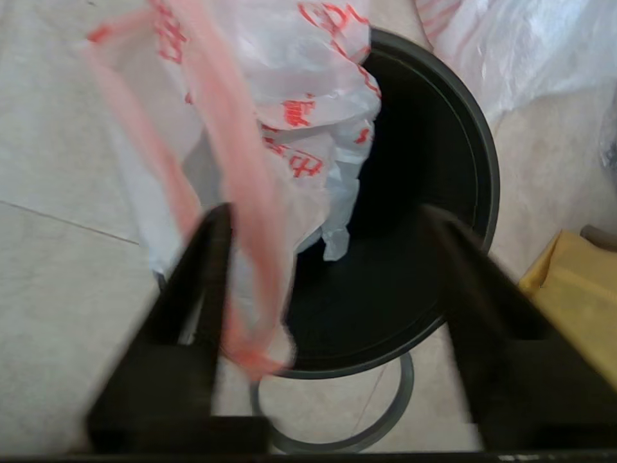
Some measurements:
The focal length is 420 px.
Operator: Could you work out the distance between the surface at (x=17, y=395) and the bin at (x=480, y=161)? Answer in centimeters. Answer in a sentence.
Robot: They're about 63.8cm apart.
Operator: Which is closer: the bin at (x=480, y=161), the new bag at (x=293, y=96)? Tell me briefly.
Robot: The new bag.
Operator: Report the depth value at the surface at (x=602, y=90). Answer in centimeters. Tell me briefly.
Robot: Approximately 60.8cm.
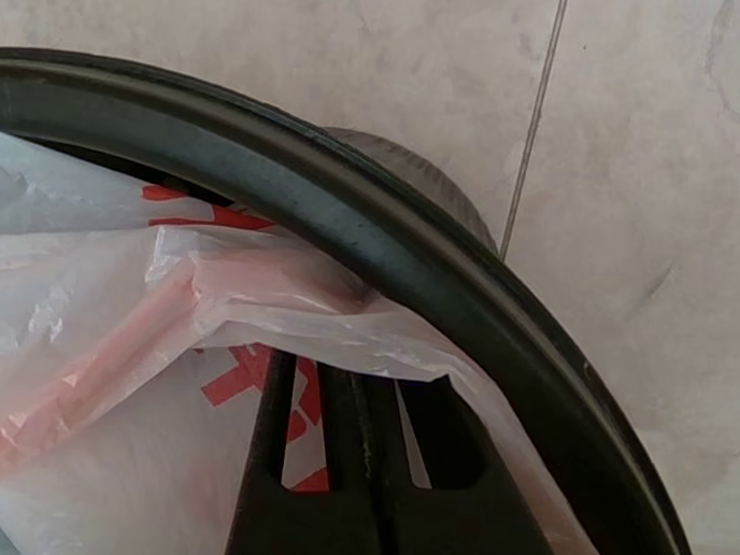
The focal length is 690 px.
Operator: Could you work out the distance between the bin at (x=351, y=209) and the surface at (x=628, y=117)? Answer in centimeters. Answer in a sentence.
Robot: They're about 26.9cm apart.
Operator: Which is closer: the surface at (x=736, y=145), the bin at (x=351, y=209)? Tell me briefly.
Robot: The bin at (x=351, y=209).
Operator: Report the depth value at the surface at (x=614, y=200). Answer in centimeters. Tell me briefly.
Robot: Approximately 35.2cm.
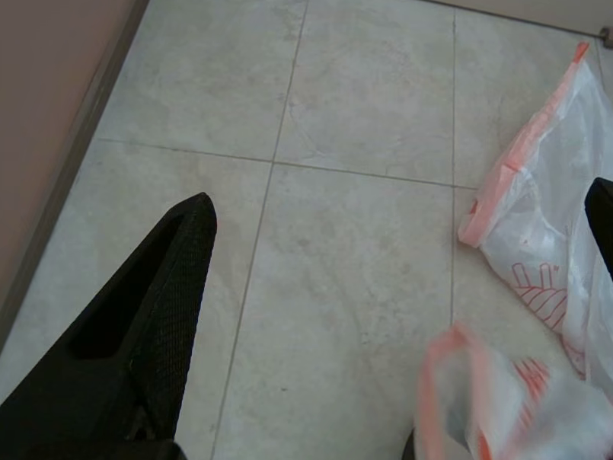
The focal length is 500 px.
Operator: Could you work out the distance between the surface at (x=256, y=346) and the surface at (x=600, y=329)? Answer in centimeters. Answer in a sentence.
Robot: They're about 47.5cm apart.
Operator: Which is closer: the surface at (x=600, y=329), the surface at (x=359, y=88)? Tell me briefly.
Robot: The surface at (x=600, y=329).
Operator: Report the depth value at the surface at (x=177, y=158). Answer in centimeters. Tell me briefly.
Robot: Approximately 85.7cm.
